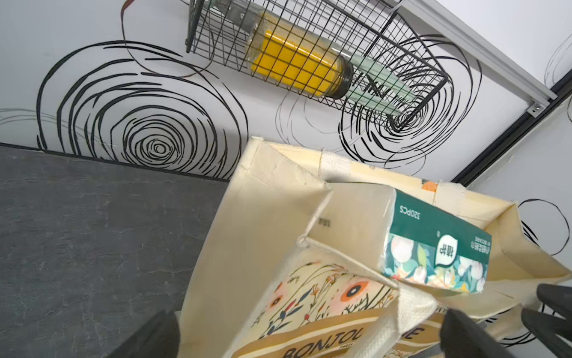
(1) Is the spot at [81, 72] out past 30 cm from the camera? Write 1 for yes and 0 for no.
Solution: 1
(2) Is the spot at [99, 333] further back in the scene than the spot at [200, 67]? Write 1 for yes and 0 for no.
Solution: 0
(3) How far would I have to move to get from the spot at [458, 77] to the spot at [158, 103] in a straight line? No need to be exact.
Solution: Somewhere around 57 cm.
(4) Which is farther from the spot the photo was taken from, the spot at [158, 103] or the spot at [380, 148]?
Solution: The spot at [380, 148] is deeper.
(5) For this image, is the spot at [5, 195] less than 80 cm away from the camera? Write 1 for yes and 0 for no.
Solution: 1
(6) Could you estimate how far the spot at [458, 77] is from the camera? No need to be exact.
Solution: 55 cm, roughly.
